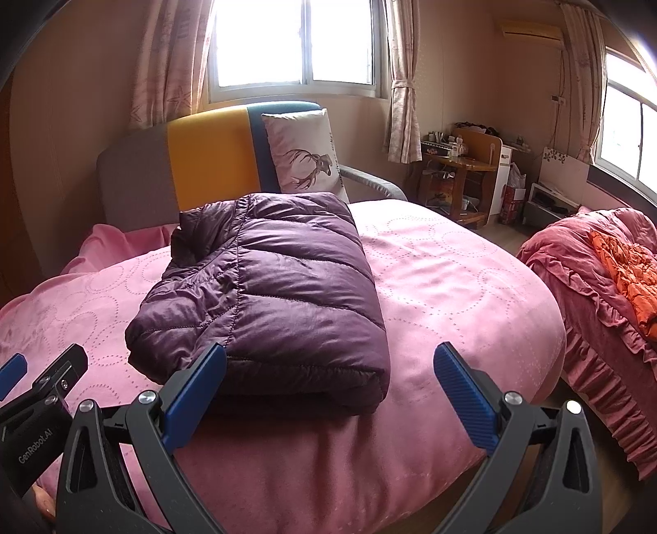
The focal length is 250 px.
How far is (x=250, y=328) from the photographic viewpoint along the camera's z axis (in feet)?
0.58

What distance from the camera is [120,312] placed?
0.32 m

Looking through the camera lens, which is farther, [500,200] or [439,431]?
[500,200]

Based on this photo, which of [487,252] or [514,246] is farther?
[514,246]

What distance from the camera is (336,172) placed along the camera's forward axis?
1.12m

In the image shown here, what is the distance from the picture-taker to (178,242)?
0.28 m

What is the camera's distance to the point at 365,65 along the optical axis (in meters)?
1.29

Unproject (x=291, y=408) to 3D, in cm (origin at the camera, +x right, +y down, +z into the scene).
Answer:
(-3.1, 11.7, 20.1)

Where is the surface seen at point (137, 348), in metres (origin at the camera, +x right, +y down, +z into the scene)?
(-0.141, 0.054, 0.145)

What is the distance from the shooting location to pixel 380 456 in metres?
0.18

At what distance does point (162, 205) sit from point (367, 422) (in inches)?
44.09

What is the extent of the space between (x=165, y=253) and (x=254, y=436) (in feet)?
1.48

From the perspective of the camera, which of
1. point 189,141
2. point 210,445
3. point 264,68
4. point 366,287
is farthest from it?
point 264,68

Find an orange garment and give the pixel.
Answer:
(631, 275)

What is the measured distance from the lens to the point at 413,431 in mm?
201

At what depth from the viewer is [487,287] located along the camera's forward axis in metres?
0.36

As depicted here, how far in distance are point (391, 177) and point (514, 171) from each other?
1205 millimetres

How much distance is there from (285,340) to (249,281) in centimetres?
7.3
